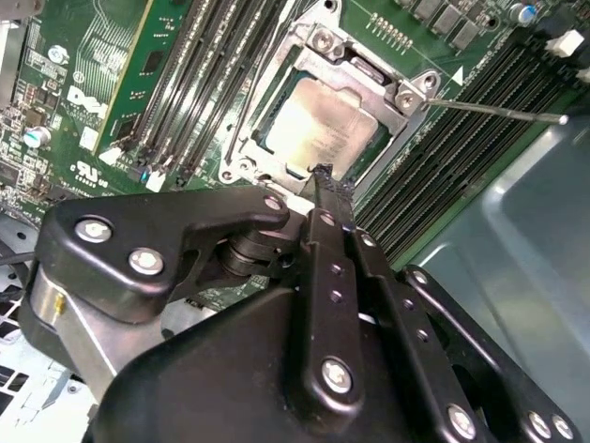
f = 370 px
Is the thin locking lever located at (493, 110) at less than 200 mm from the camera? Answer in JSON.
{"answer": true}

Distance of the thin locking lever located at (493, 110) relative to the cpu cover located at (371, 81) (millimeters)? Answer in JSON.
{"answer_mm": 56}

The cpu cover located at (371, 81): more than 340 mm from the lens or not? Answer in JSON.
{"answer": false}

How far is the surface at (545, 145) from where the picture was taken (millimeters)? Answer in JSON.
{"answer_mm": 180}

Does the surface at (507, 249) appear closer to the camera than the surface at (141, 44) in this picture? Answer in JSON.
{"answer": false}

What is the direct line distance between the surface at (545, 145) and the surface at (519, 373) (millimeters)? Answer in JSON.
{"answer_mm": 132}

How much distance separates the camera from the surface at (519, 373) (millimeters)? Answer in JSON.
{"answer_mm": 94}

